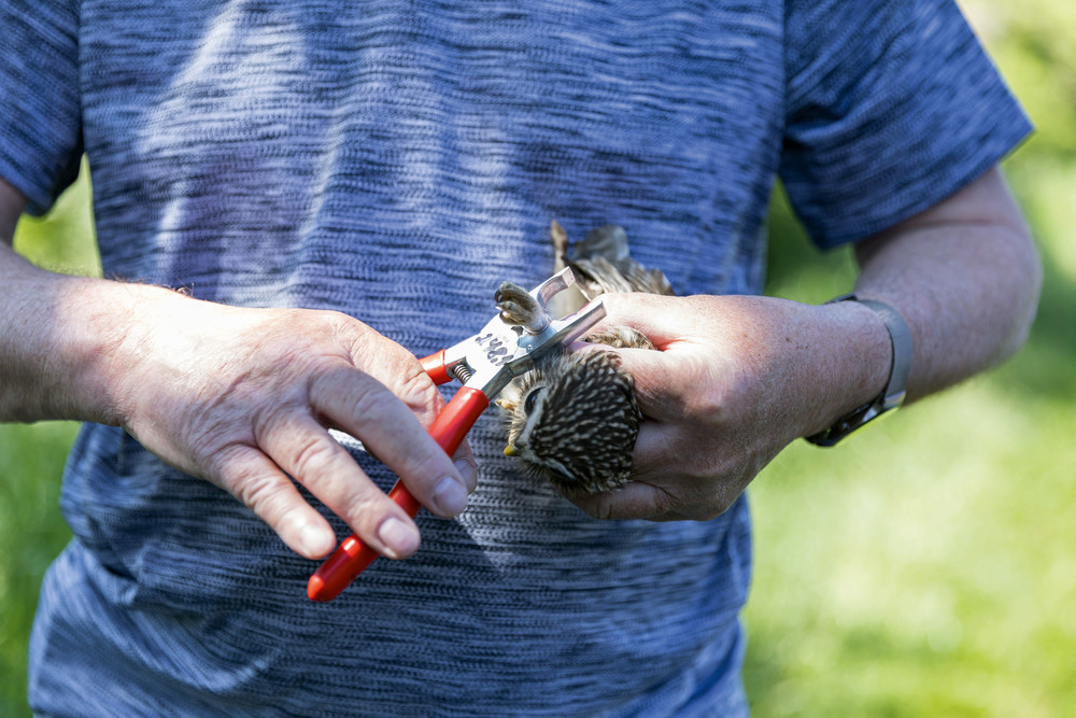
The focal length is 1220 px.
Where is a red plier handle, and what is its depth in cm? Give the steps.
Position in the image: (399, 494)
Edge pixels: (322, 600), (468, 386)
Apparent size = √((468 - 322)² + (600 - 386)²) = 259 px
Real size ≈ 10.1 cm
Depth = focal length · real size / apparent size = 1220 · 10.1 / 259 = 47.6 cm
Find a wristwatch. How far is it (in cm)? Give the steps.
Position in the image: (891, 385)
Edge pixels: (831, 446), (900, 313)
Apparent size = √((900 - 831)² + (446 - 313)²) = 150 px
Real size ≈ 7.2 cm
Depth = focal length · real size / apparent size = 1220 · 7.2 / 150 = 58.6 cm
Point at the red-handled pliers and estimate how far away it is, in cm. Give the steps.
Position in the image: (468, 402)
Edge pixels: (310, 595), (571, 276)
Apparent size = √((571 - 310)² + (595 - 276)²) = 412 px
Real size ≈ 17.2 cm
Depth = focal length · real size / apparent size = 1220 · 17.2 / 412 = 50.9 cm
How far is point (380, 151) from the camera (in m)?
0.545
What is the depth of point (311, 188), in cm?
55.0
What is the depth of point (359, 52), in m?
0.547
